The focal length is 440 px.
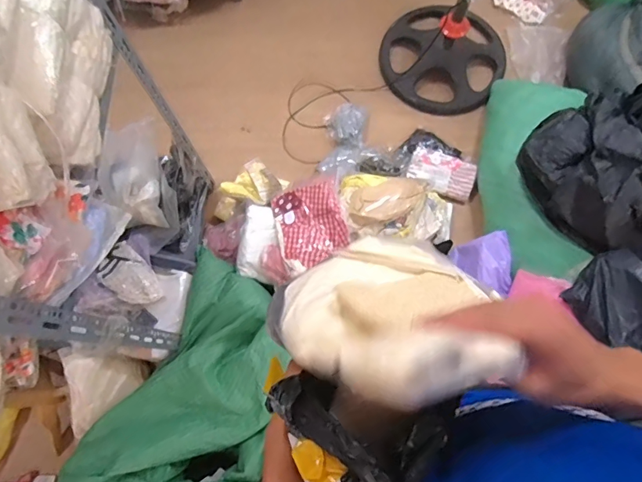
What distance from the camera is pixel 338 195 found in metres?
1.289

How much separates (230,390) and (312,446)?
0.855m

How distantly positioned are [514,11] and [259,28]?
995mm

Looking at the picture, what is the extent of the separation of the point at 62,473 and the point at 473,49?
6.053 feet

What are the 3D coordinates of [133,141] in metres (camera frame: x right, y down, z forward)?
(-0.556, -0.293, 1.317)

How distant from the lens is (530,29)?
1.712 meters

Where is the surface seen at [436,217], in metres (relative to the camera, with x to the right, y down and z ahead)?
(0.367, -0.075, 1.416)

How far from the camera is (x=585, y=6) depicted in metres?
1.707

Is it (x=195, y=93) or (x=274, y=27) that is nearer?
(x=195, y=93)

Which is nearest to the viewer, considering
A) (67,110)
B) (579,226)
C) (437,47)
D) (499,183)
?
(67,110)

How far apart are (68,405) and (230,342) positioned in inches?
19.77

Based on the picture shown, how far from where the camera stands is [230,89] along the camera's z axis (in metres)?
1.688

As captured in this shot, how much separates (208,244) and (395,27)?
1.026 m

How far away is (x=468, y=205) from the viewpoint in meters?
1.501

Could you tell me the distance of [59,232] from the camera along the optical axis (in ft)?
2.142

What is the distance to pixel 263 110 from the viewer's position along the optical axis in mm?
1658

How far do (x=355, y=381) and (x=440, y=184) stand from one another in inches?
49.72

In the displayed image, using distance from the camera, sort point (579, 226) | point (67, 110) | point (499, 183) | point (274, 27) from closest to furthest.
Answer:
point (67, 110)
point (579, 226)
point (499, 183)
point (274, 27)

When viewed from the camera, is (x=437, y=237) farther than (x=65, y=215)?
Yes

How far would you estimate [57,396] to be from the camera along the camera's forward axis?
124.8 cm

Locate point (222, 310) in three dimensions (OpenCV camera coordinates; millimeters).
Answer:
(-282, 197, 1266)

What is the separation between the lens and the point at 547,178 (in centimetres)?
119.1

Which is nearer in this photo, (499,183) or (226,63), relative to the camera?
(499,183)
